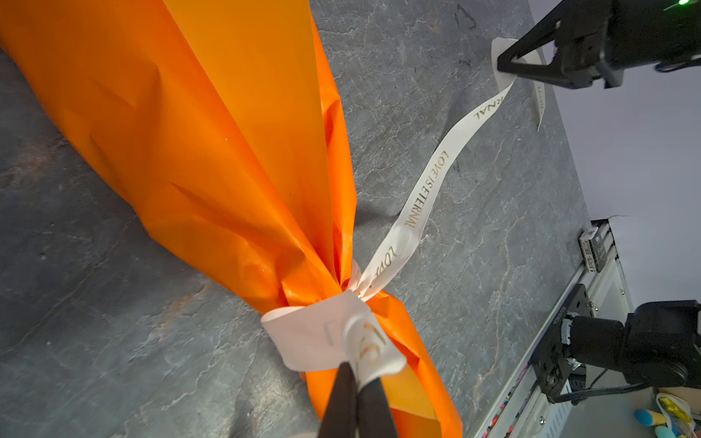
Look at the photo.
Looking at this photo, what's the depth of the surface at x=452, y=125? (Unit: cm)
33.5 cm or so.

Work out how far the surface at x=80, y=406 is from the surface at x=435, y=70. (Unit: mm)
Looks like 395 mm.

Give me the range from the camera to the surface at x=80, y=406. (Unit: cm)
Somewhere near 14.2 cm.

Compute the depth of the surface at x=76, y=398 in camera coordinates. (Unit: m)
It's about 0.141 m away.

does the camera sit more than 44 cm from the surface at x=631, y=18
no

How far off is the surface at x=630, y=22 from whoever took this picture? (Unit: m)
That's 0.217 m.

